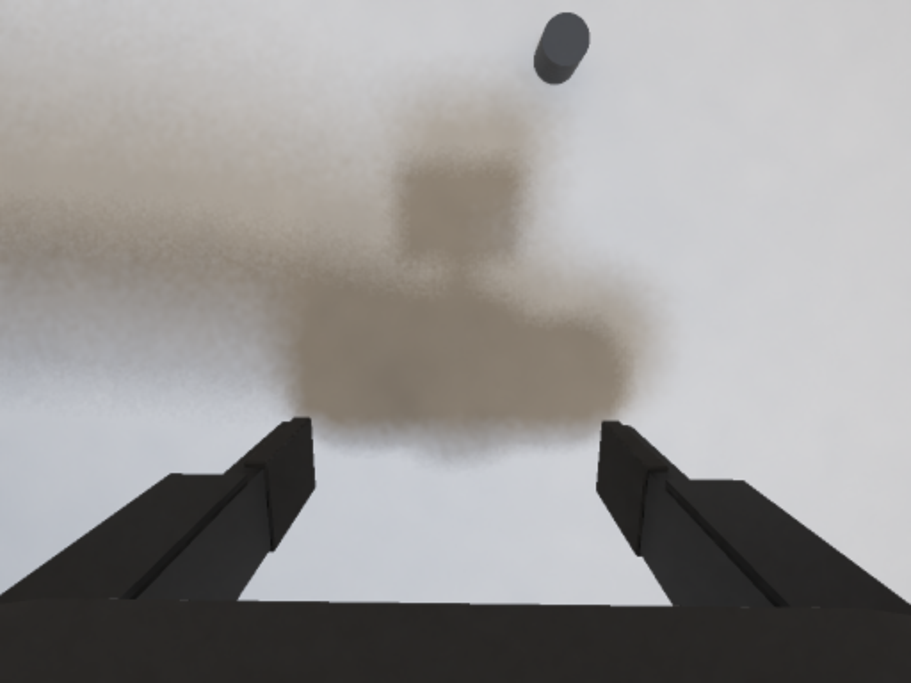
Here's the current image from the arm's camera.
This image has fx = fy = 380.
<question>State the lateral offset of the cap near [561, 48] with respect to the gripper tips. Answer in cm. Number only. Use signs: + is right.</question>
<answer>3.8</answer>
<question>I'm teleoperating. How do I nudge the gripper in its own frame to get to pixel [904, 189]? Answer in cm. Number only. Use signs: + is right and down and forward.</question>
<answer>19.3, -9.7, 5.3</answer>
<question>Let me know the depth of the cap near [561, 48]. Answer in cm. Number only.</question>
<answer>13.9</answer>
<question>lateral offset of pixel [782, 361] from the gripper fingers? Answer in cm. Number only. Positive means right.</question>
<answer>14.9</answer>
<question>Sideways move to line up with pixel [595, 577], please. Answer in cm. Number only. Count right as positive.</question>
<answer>6.9</answer>
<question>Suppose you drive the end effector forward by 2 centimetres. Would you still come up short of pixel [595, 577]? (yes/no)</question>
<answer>yes</answer>
